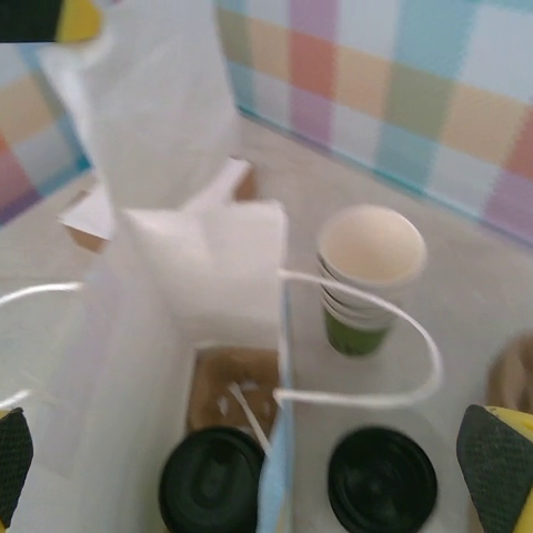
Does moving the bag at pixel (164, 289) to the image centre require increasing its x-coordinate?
yes
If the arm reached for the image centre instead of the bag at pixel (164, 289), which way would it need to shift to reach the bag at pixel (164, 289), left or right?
left
